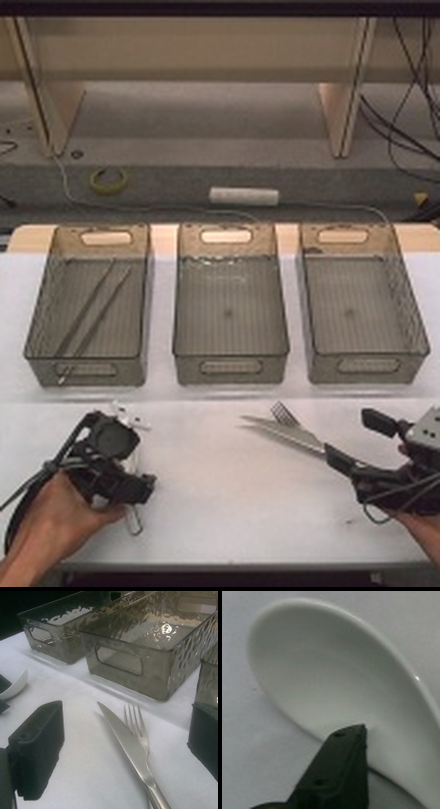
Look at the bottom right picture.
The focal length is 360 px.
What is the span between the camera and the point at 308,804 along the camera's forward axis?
65 millimetres

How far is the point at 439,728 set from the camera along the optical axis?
0.084 m

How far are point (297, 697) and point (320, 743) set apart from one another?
0.019 meters

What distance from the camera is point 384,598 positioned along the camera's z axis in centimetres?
11.8

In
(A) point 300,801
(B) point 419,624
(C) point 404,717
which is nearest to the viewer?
(A) point 300,801

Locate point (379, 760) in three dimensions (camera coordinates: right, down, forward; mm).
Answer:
(13, 16, 92)

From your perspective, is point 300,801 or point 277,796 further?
point 277,796

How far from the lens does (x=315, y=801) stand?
0.065 meters

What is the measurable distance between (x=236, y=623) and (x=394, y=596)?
5.2 cm

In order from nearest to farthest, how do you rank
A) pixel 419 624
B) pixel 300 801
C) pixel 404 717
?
pixel 300 801 < pixel 404 717 < pixel 419 624

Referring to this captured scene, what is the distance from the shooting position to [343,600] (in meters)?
0.122

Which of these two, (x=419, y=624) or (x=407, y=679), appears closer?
(x=407, y=679)

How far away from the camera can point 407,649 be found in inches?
4.47

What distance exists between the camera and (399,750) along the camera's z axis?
8.9 cm

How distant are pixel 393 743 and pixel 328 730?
18 millimetres

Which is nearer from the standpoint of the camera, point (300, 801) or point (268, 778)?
point (300, 801)

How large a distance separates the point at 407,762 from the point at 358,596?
60mm

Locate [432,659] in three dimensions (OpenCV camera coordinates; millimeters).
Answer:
(32, -13, 111)

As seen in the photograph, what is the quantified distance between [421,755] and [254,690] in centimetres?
6.0

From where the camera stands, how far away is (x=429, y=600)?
11.5cm

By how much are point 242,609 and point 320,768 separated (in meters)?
0.074

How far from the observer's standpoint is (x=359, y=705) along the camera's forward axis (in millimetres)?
92

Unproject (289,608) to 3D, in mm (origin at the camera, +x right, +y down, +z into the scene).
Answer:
(-9, -21, 88)
